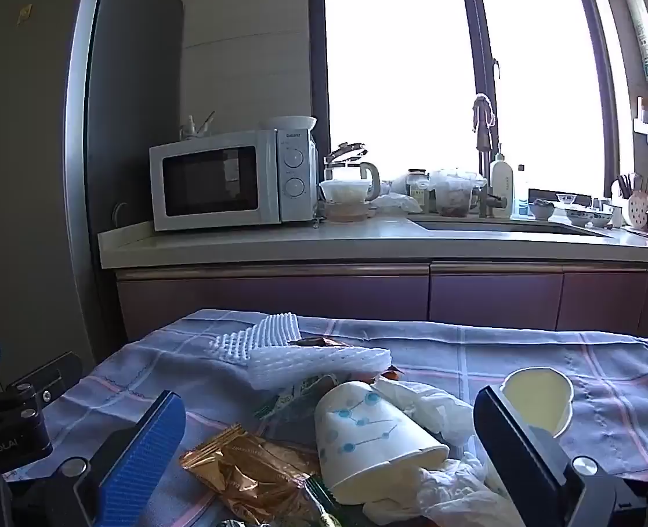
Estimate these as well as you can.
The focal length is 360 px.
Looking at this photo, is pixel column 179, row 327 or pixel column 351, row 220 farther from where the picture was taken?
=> pixel column 351, row 220
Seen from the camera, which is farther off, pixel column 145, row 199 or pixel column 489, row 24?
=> pixel column 489, row 24
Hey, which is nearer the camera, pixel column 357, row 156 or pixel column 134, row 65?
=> pixel column 134, row 65
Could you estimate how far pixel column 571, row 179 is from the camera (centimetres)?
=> around 131.1cm
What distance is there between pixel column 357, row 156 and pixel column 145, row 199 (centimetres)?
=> around 71.1cm
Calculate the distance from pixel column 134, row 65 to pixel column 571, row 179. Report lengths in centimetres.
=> around 175.7cm
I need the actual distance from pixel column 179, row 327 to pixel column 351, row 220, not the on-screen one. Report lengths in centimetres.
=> around 64.4cm
